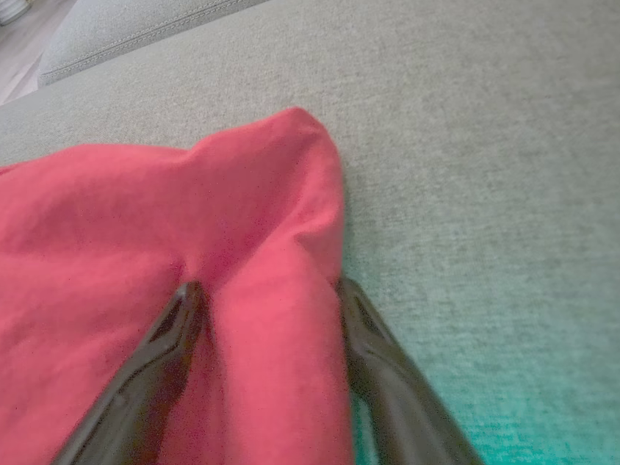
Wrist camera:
**Question:** Is the distance from the camera to the point at [154, 38] greater than the distance to the garment at pixel [12, 299]? Yes or no?
**Answer:** Yes

**Question:** Does the point at [566, 56] lie beyond 5.8 centimetres of the camera? Yes or no?
**Answer:** Yes

**Question:** Is the gap between the camera and the point at [74, 261] smaller than 20 centimetres? Yes or no?
**Answer:** Yes

**Question:** How far away from the viewer does the point at [614, 391] sit (cm)? Round it. Write numbers in words.
**Answer:** Eight centimetres

